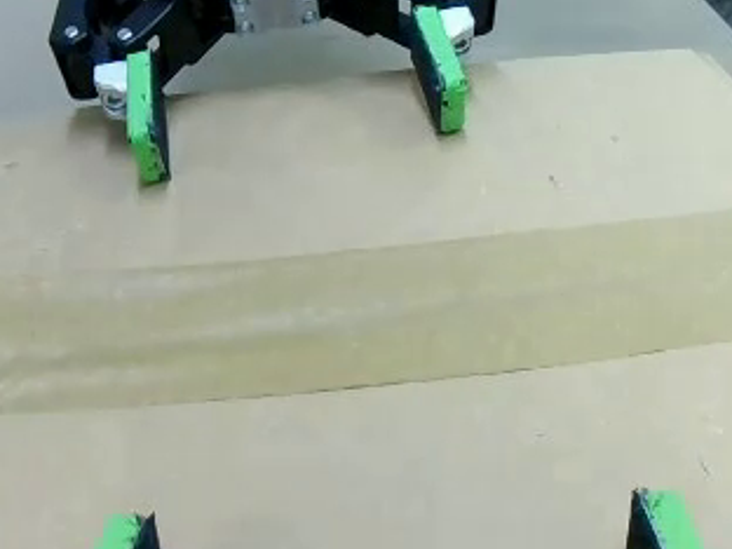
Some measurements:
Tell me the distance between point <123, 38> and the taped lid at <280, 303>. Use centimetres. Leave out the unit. 11.0
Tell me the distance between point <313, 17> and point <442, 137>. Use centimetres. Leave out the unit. 6.9
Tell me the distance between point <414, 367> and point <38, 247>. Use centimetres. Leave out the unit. 11.9
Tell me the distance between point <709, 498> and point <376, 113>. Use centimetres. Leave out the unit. 17.0
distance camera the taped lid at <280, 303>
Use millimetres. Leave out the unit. 209
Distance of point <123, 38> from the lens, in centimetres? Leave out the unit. 25.6
